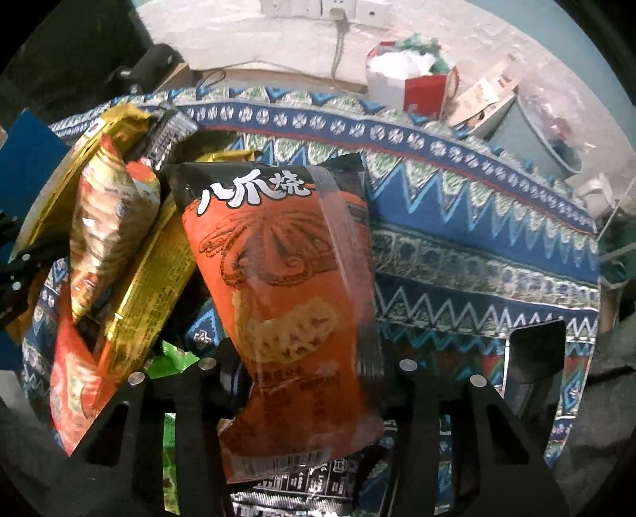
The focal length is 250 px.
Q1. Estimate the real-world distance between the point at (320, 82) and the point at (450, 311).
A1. Estimated: 76.8 cm.

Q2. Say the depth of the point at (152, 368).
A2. I'd say 12.2 cm.

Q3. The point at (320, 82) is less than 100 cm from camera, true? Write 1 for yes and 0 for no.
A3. 1

